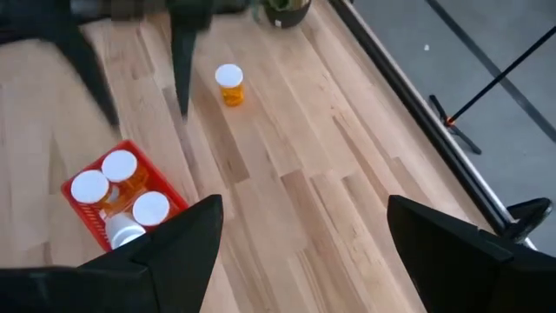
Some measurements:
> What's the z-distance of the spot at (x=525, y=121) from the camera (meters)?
1.543
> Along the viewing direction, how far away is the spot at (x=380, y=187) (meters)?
0.466
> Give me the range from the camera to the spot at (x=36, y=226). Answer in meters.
0.419
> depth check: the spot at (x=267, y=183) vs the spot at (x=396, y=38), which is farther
spot at (x=396, y=38)
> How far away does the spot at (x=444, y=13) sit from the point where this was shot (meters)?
1.861
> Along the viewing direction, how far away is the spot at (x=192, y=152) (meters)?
0.477
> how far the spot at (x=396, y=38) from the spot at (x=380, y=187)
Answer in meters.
1.600
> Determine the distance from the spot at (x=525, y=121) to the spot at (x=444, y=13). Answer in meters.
0.862
